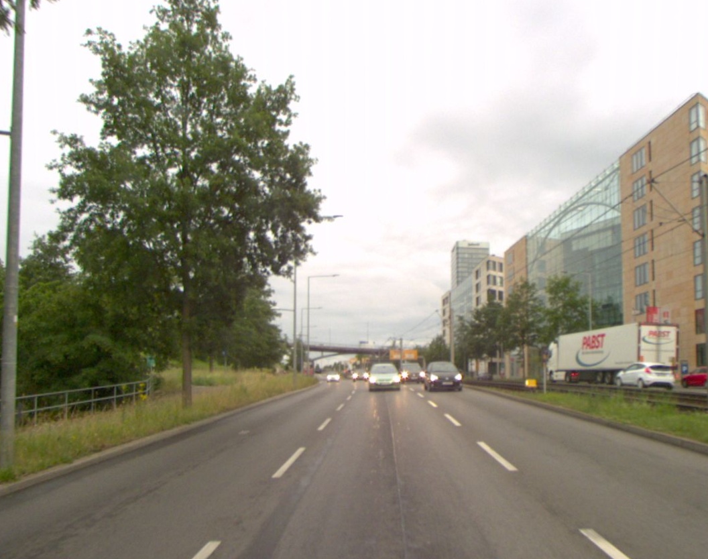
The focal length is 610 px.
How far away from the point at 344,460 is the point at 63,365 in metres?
26.3

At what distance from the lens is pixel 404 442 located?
12149 mm

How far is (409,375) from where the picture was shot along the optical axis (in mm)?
47165

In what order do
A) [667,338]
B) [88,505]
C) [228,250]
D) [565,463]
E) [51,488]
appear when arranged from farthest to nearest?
[667,338] > [228,250] > [565,463] > [51,488] > [88,505]

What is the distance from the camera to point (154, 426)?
14.5 metres

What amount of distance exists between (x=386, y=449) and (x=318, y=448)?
4.80ft

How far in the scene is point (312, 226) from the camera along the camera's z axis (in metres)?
19.5

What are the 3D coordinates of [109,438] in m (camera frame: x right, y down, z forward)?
(-4.69, 3.07, 11.60)

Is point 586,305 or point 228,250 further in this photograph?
point 586,305

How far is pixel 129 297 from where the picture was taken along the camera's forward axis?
64.6 ft

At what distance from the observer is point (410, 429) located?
14156 millimetres

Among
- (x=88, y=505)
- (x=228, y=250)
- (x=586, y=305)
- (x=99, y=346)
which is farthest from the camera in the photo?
(x=586, y=305)

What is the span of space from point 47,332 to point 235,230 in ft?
55.2

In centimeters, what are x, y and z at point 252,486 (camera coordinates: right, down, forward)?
(-140, 289, 824)

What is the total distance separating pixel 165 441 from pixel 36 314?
20.9 metres

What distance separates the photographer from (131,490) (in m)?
8.19

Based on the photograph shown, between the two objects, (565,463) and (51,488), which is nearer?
(51,488)

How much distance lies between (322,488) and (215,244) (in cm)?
1169

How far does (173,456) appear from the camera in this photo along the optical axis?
36.2 feet

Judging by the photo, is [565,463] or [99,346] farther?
[99,346]

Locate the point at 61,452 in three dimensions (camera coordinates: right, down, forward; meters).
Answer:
(-4.52, 2.69, 9.34)

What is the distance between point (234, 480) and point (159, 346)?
1002 inches

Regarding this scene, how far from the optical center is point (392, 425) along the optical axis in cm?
1514
